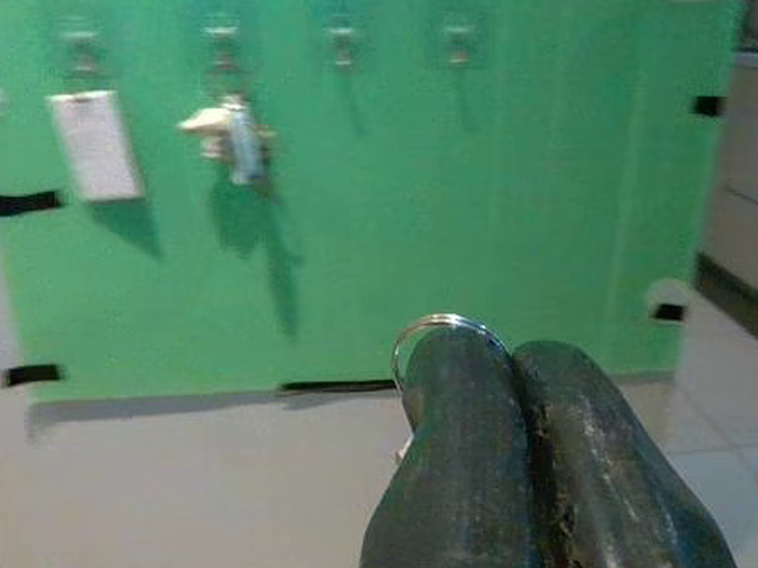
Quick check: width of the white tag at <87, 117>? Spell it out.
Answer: Five centimetres
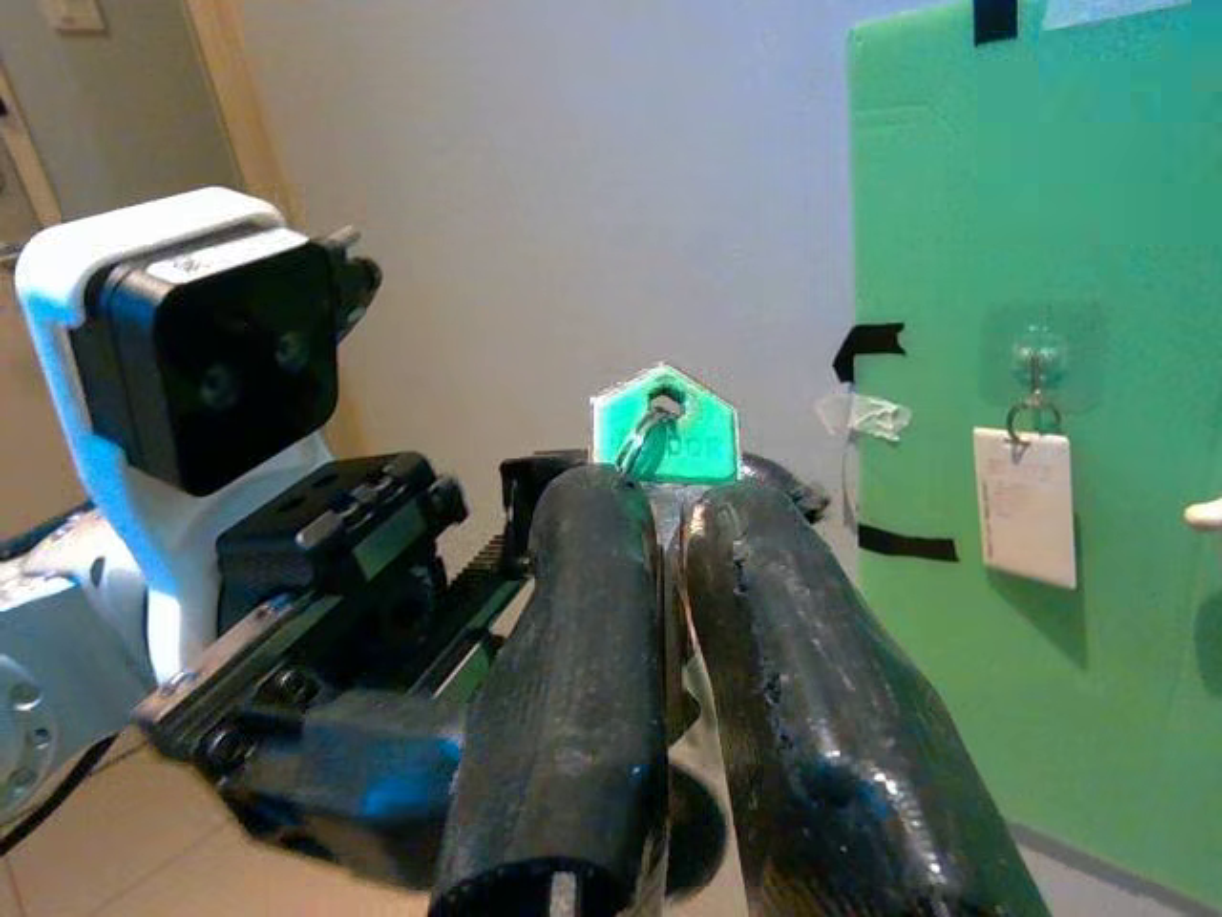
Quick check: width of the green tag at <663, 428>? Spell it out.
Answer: Two centimetres
